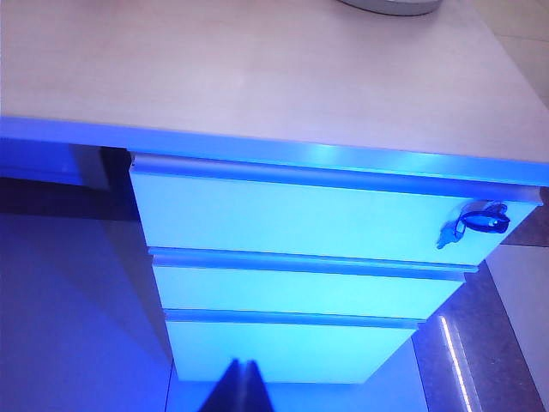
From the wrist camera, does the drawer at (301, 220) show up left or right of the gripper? right
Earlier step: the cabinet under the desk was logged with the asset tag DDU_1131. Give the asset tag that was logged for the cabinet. DDU_1131
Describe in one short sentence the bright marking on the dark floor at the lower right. A thin, bright streak of reflected light runs along the dark floor.
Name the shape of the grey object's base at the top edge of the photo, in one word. Round
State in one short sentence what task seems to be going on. The gripper seems to be approaching a desk cabinet, perhaps to open or close a drawer.
